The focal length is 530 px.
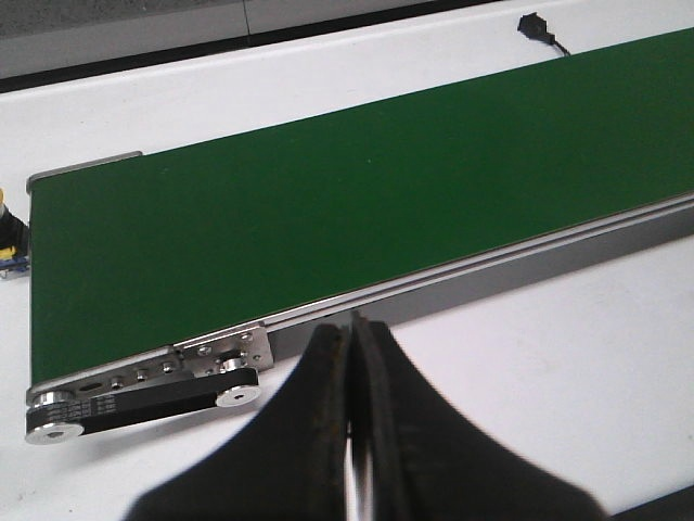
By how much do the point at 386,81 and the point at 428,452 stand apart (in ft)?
1.607

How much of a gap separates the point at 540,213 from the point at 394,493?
1.030ft

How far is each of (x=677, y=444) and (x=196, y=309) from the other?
0.309m

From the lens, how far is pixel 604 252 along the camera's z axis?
40.4cm

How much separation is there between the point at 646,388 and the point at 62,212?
404 millimetres

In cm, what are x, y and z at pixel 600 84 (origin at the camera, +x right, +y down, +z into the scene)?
(19.6, -11.8, 41.6)

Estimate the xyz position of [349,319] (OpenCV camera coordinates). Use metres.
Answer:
(0.001, 0.056, 0.355)

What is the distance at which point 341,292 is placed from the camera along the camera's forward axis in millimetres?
321

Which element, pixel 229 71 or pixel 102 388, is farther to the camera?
pixel 229 71

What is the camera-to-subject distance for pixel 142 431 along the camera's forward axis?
34.3 centimetres

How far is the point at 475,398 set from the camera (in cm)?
35.3

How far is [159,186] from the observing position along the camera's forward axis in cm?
36.6

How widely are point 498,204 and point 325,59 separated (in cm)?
27.3

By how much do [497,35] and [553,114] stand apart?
0.200 m

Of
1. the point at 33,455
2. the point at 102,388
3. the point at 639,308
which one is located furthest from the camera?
the point at 639,308

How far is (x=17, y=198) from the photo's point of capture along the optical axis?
1.462 feet

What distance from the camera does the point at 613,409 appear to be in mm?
348

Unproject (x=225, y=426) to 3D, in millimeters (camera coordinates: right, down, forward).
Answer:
(-79, 122, 345)

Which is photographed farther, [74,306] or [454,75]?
[454,75]

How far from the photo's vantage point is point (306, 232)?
0.345m

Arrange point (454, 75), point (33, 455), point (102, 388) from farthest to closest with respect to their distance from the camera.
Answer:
point (454, 75) > point (33, 455) > point (102, 388)

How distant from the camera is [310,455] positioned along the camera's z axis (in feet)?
0.220

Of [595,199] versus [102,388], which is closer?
[102,388]
